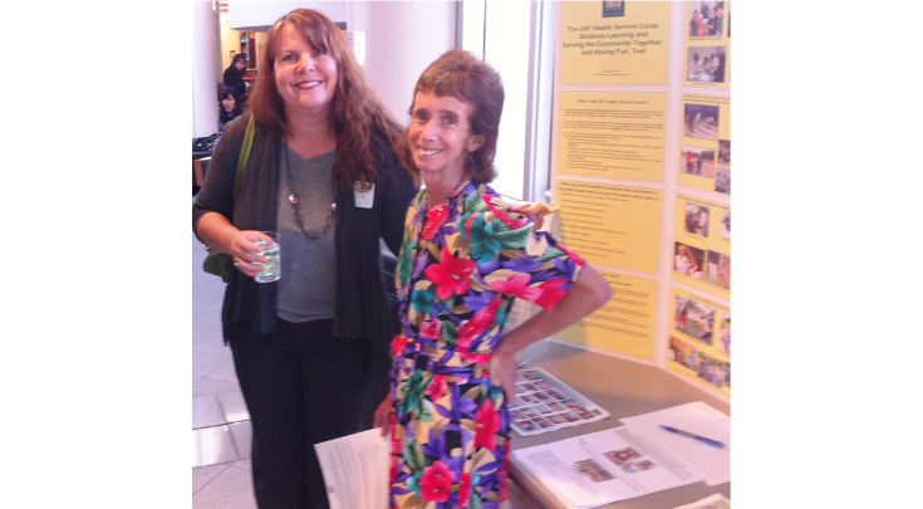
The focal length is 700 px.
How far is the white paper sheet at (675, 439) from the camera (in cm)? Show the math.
Edge pixels: (637, 415), (729, 481)
Real size parallel to the image plane ≈ 23.6 cm
Size in the image = sqrt((729 - 637)^2 + (481 - 415)^2) = 113 px
Depth = focal length * real size / size in the image = 700 * 23.6 / 113 = 146.2 cm
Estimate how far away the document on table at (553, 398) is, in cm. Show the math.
Edge pixels: (509, 414), (609, 414)
Real size parallel to the image plane ≈ 22.3 cm
Size in the image = 609 - 509 = 100 px
Depth = focal length * real size / size in the image = 700 * 22.3 / 100 = 156.1 cm
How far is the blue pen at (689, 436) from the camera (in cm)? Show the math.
Edge pixels: (659, 426), (725, 447)
Real size parallel to the image plane ≈ 14.2 cm
Size in the image = sqrt((725 - 659)^2 + (447 - 426)^2) = 69 px
Depth = focal length * real size / size in the image = 700 * 14.2 / 69 = 144.1 cm
